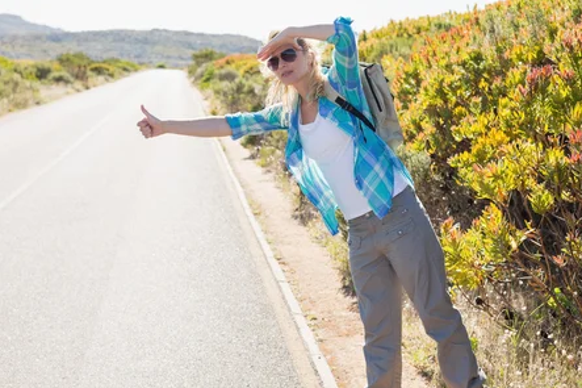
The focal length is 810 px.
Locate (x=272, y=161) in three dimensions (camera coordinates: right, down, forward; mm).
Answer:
(-396, -707, 17405)

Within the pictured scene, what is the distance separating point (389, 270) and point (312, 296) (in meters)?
3.68

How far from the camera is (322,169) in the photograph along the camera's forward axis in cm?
428

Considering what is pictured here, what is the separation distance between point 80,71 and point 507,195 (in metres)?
74.2

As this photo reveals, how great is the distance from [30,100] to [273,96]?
38804mm

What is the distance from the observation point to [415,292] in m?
4.18

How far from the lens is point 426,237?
4.16 m

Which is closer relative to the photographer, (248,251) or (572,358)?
(572,358)

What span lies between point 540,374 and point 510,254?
81cm

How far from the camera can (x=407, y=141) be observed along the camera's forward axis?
833 cm

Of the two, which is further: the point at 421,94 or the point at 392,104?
the point at 421,94

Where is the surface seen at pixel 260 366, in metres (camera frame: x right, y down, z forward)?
(-0.23, 1.29, 6.00)

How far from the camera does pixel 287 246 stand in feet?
33.4

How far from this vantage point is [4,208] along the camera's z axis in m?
12.2

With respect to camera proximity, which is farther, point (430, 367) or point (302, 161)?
point (430, 367)

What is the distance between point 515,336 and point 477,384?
49.1 inches

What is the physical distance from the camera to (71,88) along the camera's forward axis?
61.1m

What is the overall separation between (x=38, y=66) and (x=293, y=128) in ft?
241

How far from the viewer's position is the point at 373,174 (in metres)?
4.06

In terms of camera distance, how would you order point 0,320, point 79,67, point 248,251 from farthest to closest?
point 79,67, point 248,251, point 0,320

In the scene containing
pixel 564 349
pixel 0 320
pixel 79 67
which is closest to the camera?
pixel 564 349

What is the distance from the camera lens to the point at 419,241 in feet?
13.5

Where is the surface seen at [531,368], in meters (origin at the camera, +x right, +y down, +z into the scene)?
(1.49, 1.08, 4.95)
